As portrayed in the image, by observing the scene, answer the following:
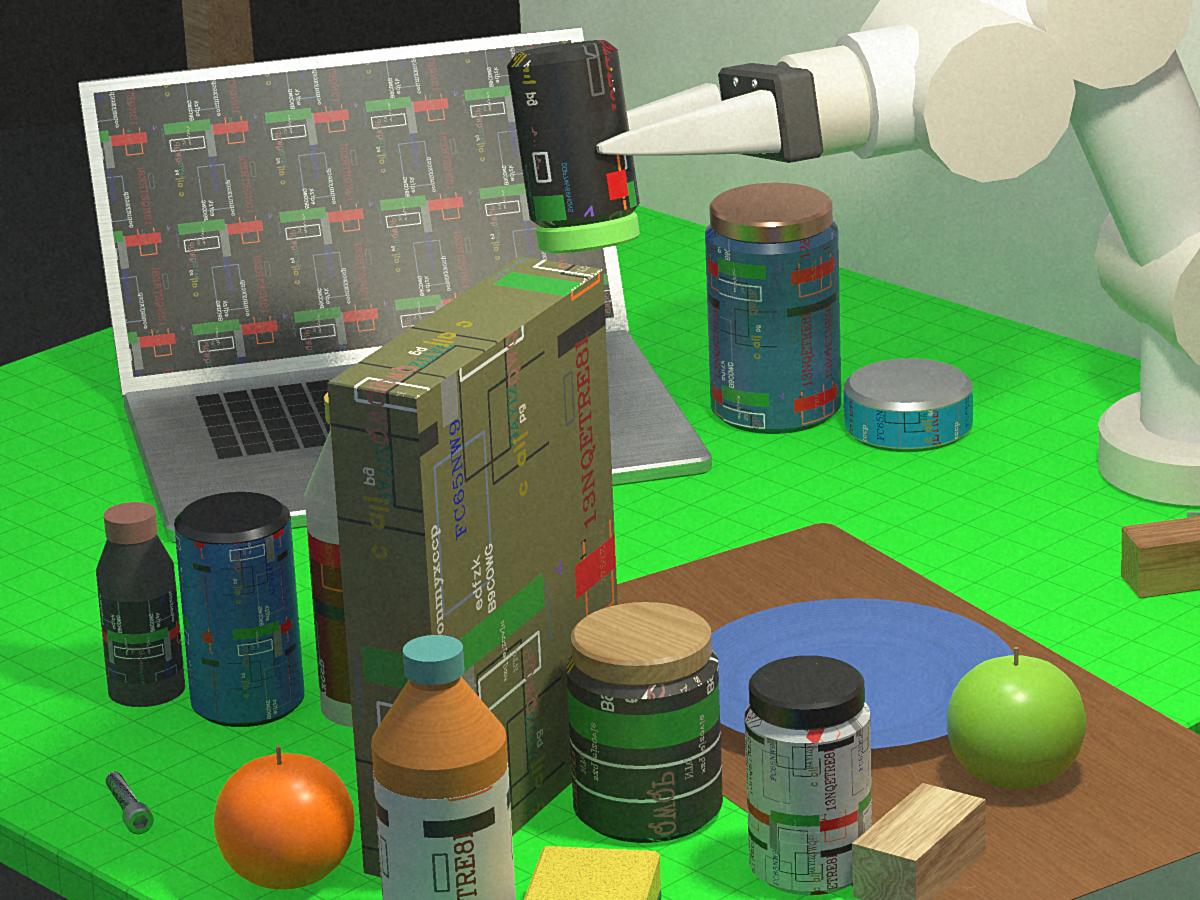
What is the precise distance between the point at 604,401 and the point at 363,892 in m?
0.30

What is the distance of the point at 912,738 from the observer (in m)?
2.18

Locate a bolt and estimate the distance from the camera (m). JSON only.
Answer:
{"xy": [130, 805], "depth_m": 2.149}

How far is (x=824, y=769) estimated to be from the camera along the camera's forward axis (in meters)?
2.02

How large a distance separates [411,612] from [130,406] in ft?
2.33

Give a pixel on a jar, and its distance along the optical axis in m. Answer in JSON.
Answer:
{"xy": [644, 722], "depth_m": 2.082}

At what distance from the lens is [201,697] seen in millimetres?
2261

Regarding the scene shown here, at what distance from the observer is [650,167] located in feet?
9.90

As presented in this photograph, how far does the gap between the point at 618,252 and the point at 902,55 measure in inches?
25.59

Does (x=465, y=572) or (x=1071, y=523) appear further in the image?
(x=1071, y=523)

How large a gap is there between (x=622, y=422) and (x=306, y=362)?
0.25 meters

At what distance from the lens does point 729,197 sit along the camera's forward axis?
102.69 inches

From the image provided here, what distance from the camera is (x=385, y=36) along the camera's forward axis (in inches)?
219.49

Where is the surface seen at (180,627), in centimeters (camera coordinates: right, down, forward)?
(-25.4, 10.7, 238.6)

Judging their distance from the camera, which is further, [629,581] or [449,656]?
[629,581]

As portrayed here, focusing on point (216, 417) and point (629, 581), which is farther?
point (216, 417)

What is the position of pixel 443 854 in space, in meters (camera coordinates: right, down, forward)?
(-0.078, 0.203, 1.976)

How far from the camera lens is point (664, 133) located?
89.50 inches

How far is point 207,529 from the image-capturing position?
7.282 feet
